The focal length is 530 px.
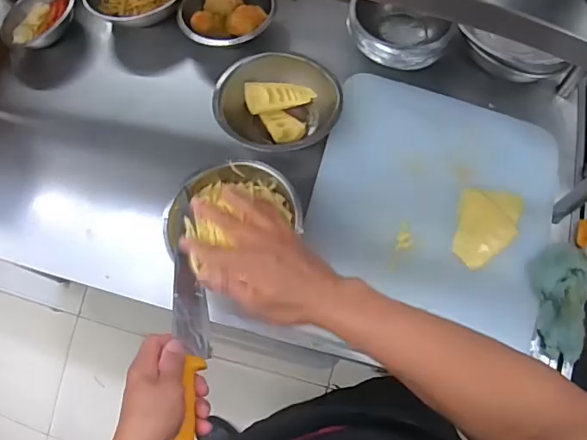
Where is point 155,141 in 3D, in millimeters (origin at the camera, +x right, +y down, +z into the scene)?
(-205, -122, 779)

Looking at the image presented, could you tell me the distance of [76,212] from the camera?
758mm

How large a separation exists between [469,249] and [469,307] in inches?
3.02

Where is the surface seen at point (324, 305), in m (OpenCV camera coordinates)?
(0.030, 0.081, 0.501)

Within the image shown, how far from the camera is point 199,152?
2.540 ft

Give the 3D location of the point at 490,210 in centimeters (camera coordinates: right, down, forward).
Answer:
(27.2, -1.9, 70.1)

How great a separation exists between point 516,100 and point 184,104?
55.0 cm

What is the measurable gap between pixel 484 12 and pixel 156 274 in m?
0.54

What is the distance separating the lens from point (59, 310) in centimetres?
150.9

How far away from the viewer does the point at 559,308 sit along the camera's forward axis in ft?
2.15

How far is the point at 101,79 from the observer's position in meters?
0.83

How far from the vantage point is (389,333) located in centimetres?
47.8

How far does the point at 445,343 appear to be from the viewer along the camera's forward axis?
0.45 metres

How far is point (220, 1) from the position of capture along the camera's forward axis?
79.9cm

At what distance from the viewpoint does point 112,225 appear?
0.74 metres
